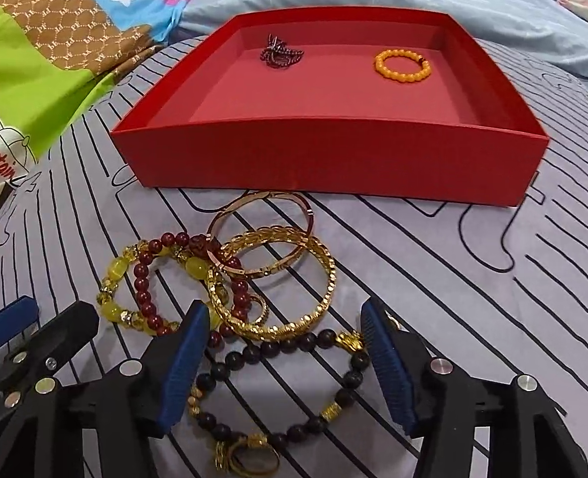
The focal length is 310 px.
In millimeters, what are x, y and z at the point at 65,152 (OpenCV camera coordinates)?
(-240, -89, 253)

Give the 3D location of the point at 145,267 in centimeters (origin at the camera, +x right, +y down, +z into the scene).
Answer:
(-7.5, 1.5, 14.4)

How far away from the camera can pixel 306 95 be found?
234 mm

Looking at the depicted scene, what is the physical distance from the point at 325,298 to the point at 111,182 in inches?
7.36

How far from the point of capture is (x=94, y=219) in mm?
188

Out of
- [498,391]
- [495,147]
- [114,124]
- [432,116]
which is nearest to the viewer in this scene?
[498,391]

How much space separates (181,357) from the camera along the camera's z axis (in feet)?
0.271

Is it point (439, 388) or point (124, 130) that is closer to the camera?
point (439, 388)

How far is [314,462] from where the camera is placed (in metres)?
0.098

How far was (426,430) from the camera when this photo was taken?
6.2 cm

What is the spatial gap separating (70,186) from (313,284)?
0.743ft

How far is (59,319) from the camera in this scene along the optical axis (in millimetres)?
101

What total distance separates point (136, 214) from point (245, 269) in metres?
0.091

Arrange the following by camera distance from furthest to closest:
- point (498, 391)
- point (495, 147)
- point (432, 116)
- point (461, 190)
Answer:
1. point (432, 116)
2. point (461, 190)
3. point (495, 147)
4. point (498, 391)

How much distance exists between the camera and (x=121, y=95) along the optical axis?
309 mm

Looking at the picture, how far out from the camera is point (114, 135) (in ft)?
0.504

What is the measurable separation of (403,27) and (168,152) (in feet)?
0.910

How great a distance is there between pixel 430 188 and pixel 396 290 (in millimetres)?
56

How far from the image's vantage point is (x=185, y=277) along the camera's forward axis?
15.3 cm

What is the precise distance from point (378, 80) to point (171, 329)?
0.246 m

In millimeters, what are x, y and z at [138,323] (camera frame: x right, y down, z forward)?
(-77, 43, 137)

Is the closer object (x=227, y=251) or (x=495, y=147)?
(x=495, y=147)

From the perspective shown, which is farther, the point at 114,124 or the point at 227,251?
the point at 114,124
